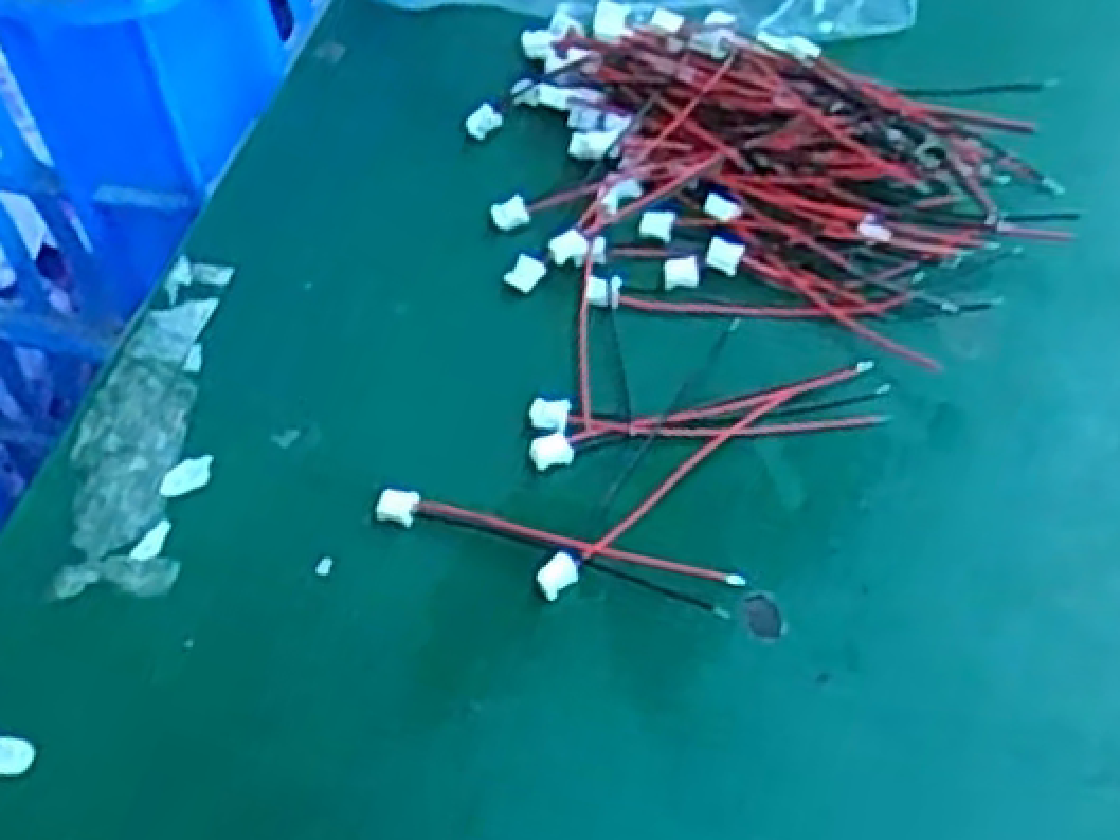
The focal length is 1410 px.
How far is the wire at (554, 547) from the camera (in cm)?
26.2
